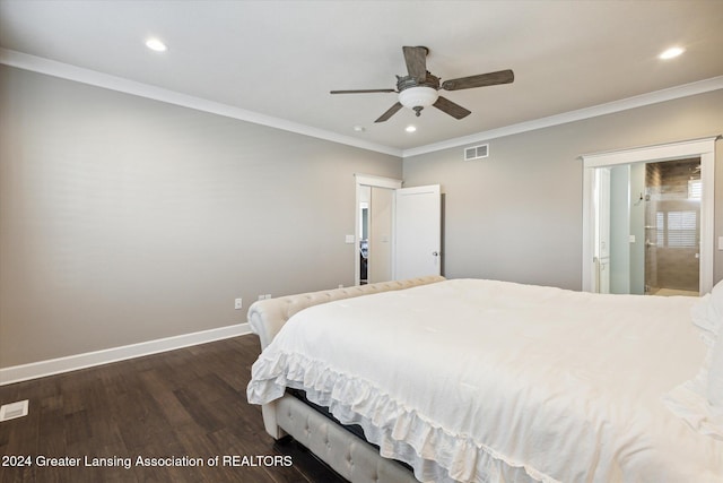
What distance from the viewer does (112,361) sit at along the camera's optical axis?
310 cm

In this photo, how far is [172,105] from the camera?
3.41 m

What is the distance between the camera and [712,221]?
10.1ft

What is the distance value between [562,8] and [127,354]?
182 inches

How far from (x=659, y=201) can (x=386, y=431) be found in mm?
7220

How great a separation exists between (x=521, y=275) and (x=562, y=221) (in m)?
0.85

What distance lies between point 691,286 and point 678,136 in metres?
3.99

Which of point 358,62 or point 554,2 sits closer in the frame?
point 554,2

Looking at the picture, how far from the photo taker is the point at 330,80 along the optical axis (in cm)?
308

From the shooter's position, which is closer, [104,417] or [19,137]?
[104,417]

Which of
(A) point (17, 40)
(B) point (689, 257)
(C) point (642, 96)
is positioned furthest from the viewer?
(B) point (689, 257)

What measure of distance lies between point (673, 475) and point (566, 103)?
152 inches

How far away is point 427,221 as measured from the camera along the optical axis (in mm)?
5125

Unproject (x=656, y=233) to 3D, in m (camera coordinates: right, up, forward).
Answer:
(5.38, 0.14, 5.84)

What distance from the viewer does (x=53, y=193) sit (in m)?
2.81

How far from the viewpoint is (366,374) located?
1343mm

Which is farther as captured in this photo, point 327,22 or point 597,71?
point 597,71

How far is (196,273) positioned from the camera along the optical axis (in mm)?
3602

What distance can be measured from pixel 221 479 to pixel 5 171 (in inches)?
118

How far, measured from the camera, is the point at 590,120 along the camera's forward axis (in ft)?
12.3

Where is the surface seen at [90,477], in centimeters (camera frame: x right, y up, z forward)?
(-140, -122, 166)

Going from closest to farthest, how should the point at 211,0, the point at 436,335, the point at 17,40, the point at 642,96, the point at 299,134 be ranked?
the point at 436,335 < the point at 211,0 < the point at 17,40 < the point at 642,96 < the point at 299,134

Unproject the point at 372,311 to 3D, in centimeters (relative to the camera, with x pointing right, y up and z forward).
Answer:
(6, -39, 178)
